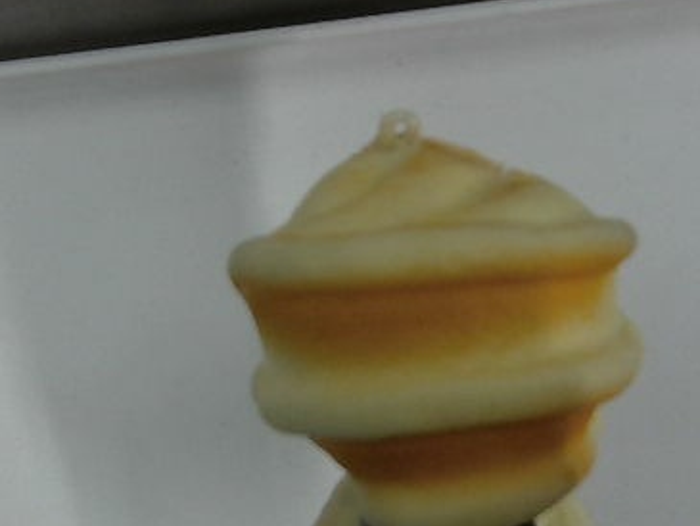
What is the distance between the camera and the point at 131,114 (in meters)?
0.212

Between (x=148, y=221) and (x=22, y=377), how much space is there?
5.7 centimetres

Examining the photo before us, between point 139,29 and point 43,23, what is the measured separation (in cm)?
2.2

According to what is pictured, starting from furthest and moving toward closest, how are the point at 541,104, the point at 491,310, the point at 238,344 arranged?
the point at 238,344 → the point at 541,104 → the point at 491,310

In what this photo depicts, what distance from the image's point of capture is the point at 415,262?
11.5cm

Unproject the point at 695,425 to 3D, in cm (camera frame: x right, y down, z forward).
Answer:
(9.9, 4.7, 25.8)

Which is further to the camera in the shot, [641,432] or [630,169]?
[641,432]

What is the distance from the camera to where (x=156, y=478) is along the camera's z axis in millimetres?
258

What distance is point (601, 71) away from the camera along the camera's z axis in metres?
0.212

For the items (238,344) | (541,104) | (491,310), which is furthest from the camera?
(238,344)

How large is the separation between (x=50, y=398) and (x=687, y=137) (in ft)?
0.591

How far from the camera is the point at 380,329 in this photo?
11.6 centimetres

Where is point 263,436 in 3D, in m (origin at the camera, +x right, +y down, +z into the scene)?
(-0.024, 0.048, 0.253)

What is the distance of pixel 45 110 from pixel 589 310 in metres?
0.144

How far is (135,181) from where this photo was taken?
21.9cm

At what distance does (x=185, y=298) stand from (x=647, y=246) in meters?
0.122

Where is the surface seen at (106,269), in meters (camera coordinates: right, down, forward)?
(-0.062, 0.002, 0.229)

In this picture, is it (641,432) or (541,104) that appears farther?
(641,432)

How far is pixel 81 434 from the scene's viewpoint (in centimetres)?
25.0

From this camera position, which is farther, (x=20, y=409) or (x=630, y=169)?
(x=20, y=409)

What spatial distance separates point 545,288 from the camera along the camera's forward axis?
4.63 inches

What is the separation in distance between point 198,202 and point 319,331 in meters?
0.112

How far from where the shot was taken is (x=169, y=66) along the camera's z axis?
0.679 ft
